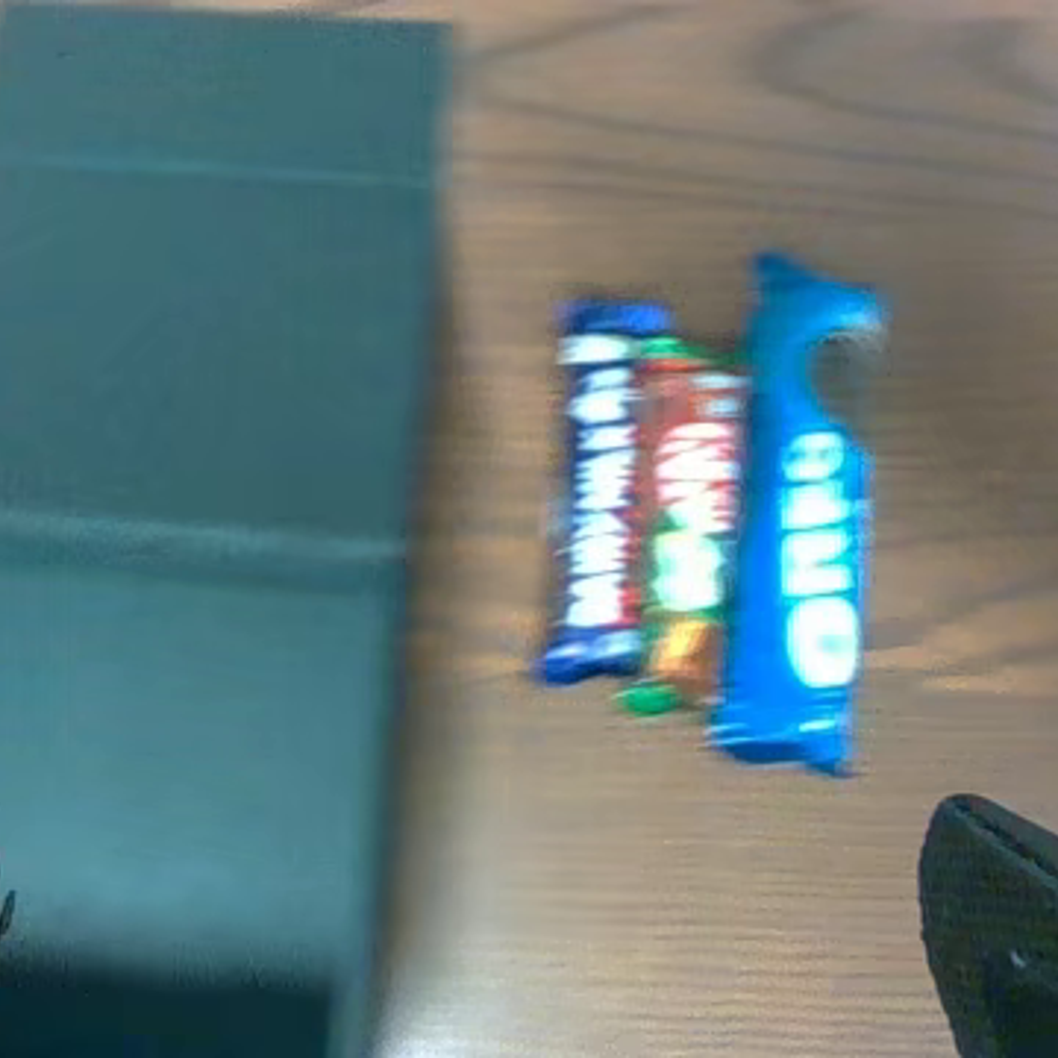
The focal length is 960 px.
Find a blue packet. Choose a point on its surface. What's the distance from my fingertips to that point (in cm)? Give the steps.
Where the fingertips would meet: pixel (441, 874), depth ≈ 9.5 cm
Blue packet: pixel (783, 715), depth ≈ 32.5 cm
Forward = object depth − fingertip depth = 32.5 − 9.5 = 23.0 cm
Right of the fingertips ≈ 11.6 cm
Down from the fingertips ≈ 3.0 cm
Distance = √(forward² + right² + down²) = √(23.0² + 11.6² + 3.0²) = 25.9 cm
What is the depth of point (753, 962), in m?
0.34
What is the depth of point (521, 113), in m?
0.40
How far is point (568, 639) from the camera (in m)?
0.34
